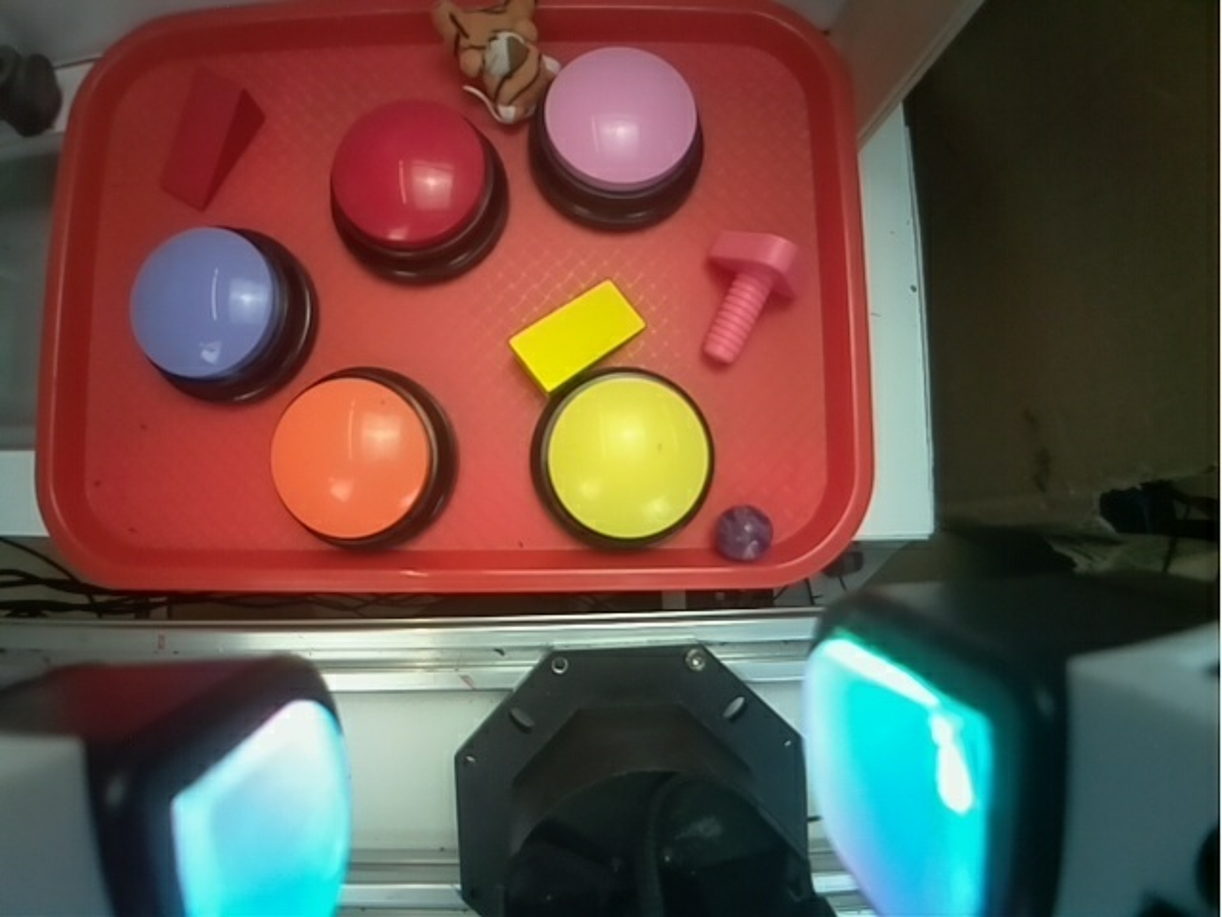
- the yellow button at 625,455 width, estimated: 7.7 centimeters.
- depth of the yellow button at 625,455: 27.9 centimeters.
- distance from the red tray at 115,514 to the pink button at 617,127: 30.8 centimeters.
